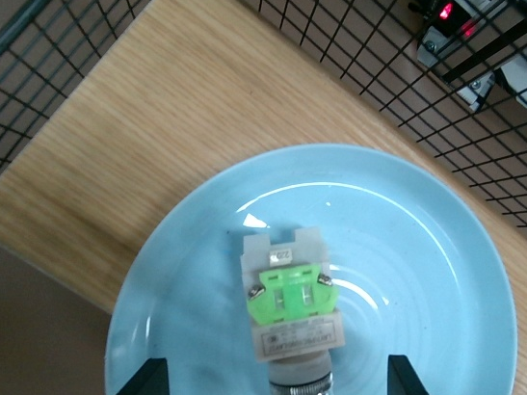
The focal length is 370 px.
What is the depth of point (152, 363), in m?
0.142
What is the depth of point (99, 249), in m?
0.161
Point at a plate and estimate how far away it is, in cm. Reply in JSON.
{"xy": [419, 275], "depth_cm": 18.8}
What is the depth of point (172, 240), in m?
0.154
